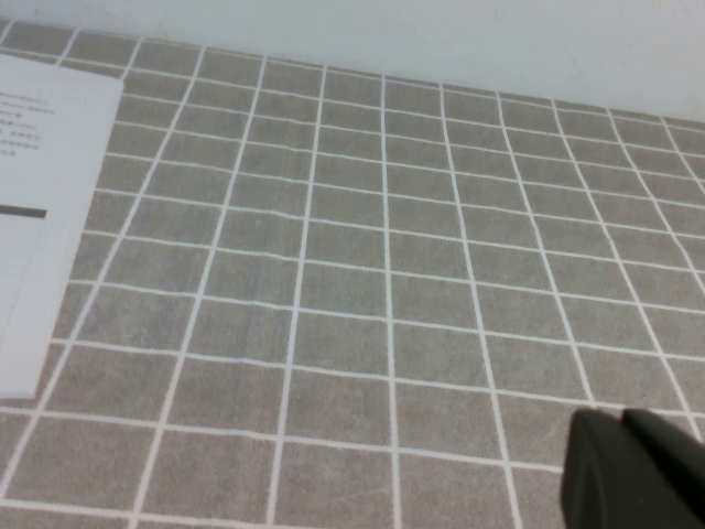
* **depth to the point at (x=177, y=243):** 35.6 centimeters
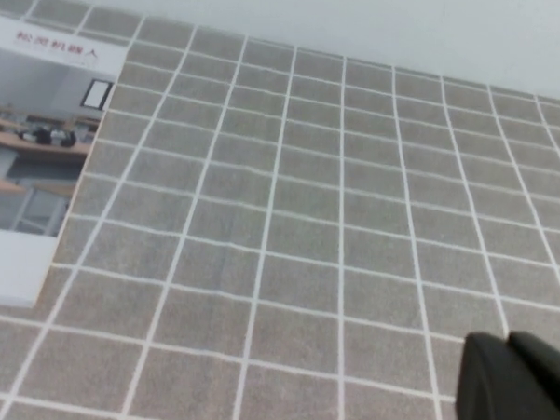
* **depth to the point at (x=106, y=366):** 26.0 centimeters
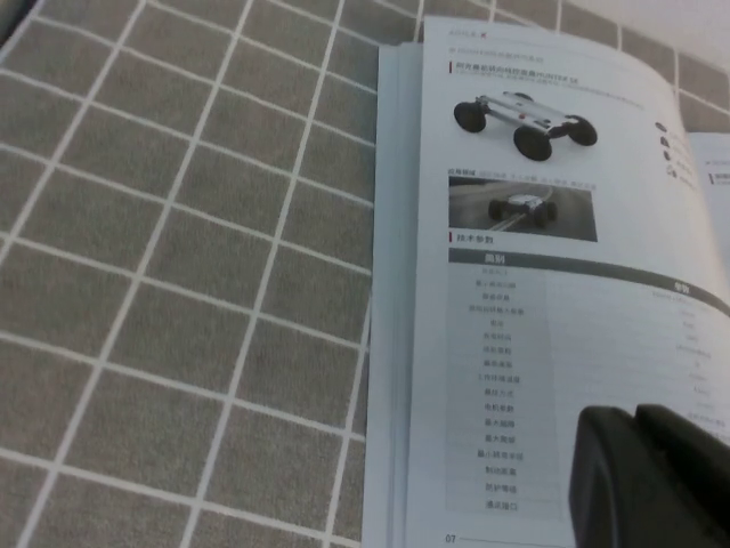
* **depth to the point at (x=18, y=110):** 29.6 centimeters
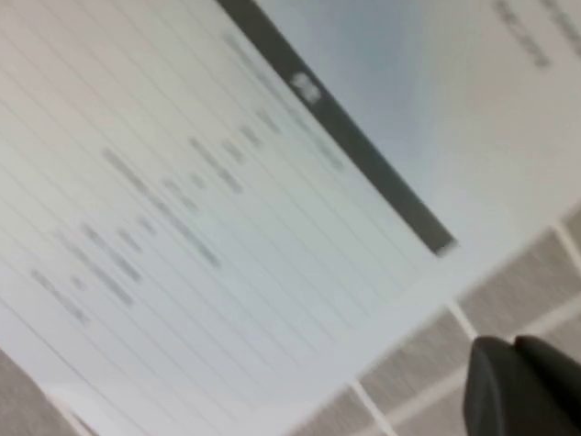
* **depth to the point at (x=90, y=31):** 14.7 centimeters
